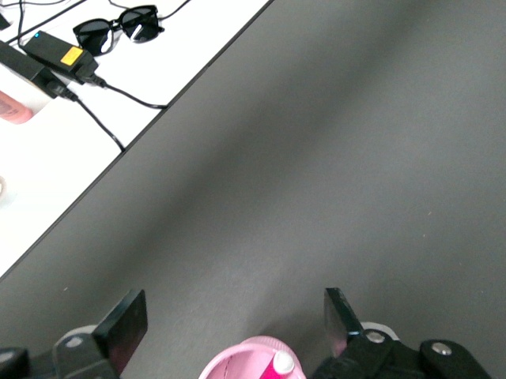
How much does the wrist need to advance for the fingertips to be even with the marker near (281, 365)?
4.0 centimetres
Does the marker near (281, 365) appear on the left or right relative to the tool tip?
Right
